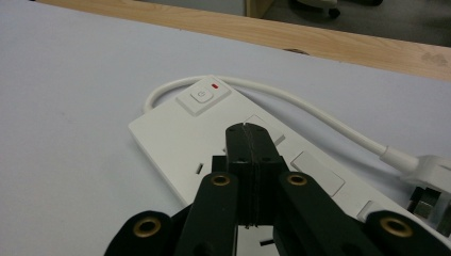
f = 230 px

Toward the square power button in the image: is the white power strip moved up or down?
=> Up
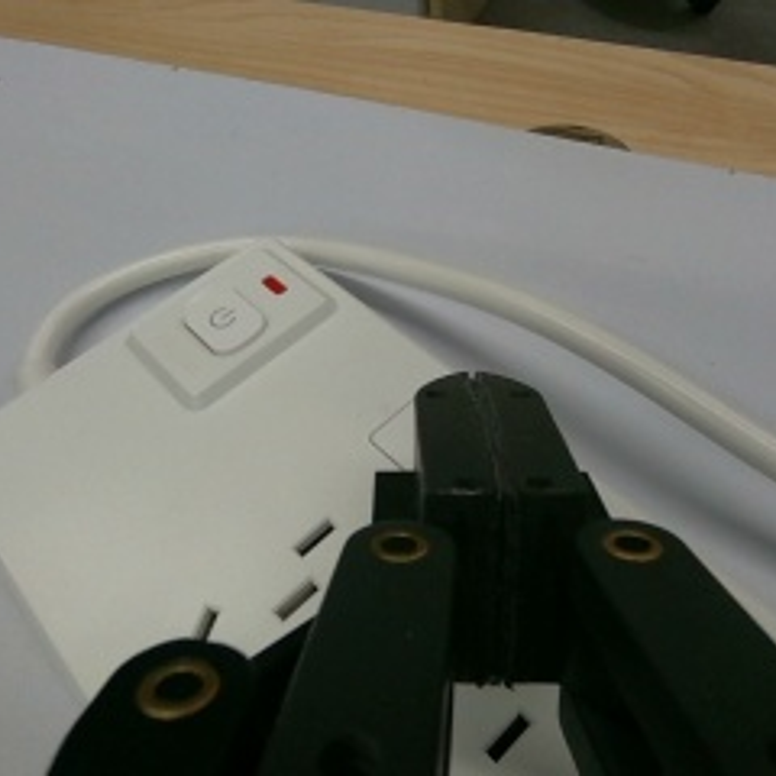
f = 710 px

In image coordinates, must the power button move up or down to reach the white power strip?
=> Down
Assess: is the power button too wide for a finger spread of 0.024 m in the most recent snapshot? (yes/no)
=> No
